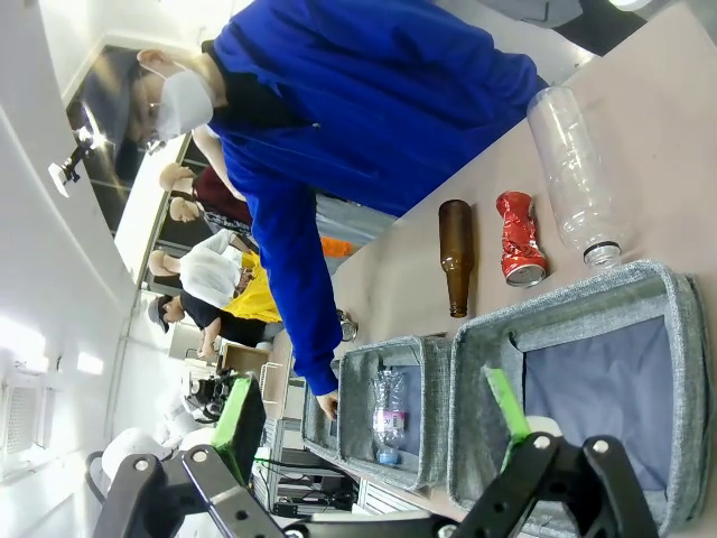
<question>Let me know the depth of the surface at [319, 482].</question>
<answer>approx. 2.42 m</answer>
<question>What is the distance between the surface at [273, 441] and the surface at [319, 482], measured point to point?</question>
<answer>approx. 0.49 m</answer>
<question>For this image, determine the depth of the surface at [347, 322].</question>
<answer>approx. 1.05 m</answer>
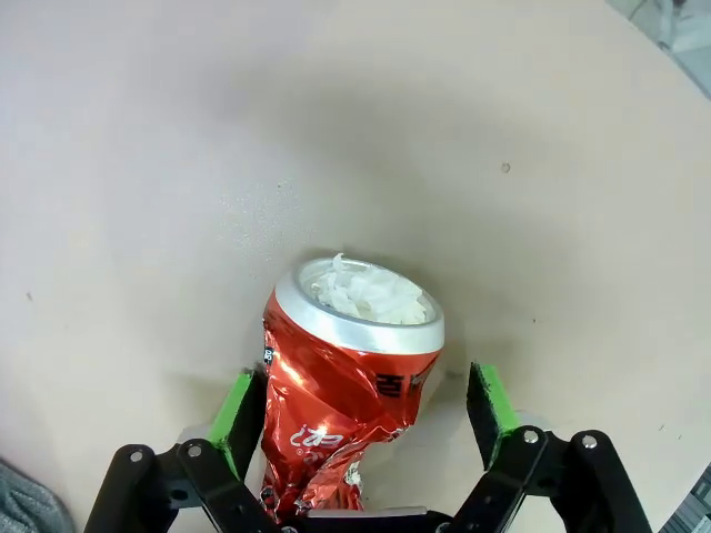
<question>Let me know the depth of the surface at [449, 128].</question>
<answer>approx. 0.14 m</answer>
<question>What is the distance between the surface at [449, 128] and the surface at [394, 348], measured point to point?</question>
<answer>approx. 0.08 m</answer>
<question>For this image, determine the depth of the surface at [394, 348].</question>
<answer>approx. 0.10 m</answer>
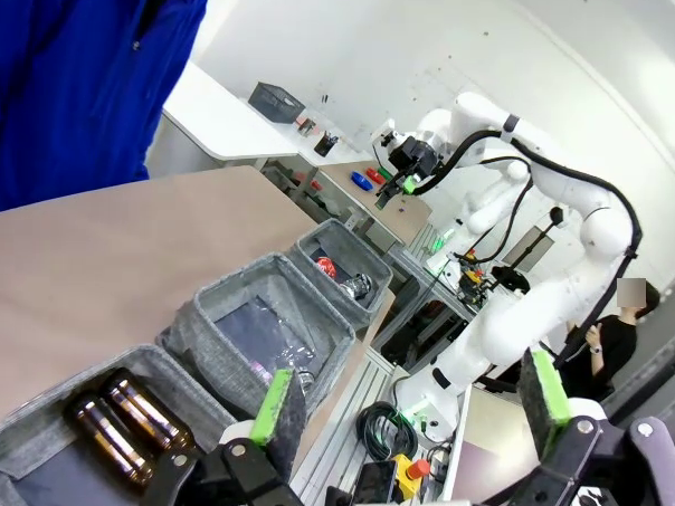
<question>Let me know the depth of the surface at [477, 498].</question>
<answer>approx. 0.78 m</answer>
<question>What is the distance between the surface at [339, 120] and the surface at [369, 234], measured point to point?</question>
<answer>approx. 1.41 m</answer>
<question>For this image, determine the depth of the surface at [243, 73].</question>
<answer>approx. 2.22 m</answer>
